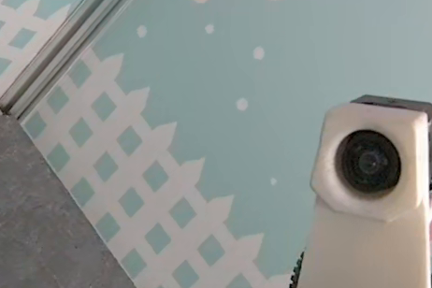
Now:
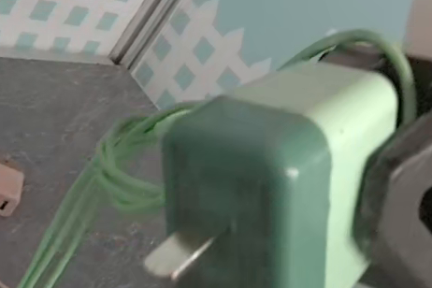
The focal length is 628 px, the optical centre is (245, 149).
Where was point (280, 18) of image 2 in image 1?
[188, 81]
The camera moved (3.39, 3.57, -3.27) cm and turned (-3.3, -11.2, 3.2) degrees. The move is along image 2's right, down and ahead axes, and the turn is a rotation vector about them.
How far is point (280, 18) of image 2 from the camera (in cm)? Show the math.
In image 1: (188, 81)
Lens distortion: small, but non-square pixels can throw off triangulation
Depth ≈ 85.9 cm
